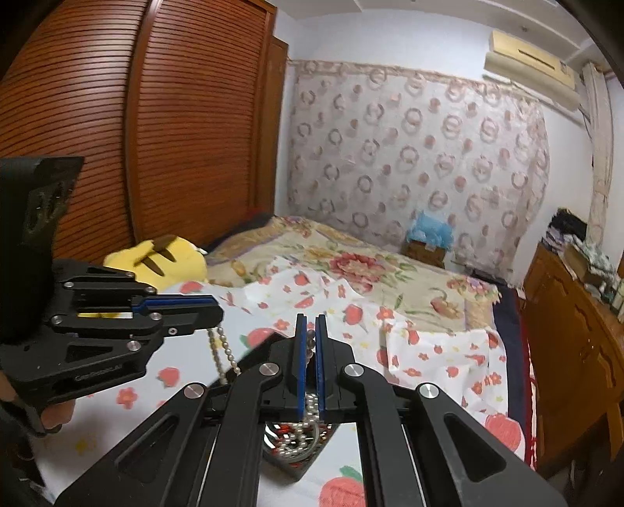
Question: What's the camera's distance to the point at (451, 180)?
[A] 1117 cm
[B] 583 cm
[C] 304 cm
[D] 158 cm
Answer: [D]

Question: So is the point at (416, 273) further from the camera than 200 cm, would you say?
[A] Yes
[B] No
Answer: [B]

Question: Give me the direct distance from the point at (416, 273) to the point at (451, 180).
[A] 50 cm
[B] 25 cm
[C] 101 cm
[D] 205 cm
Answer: [C]

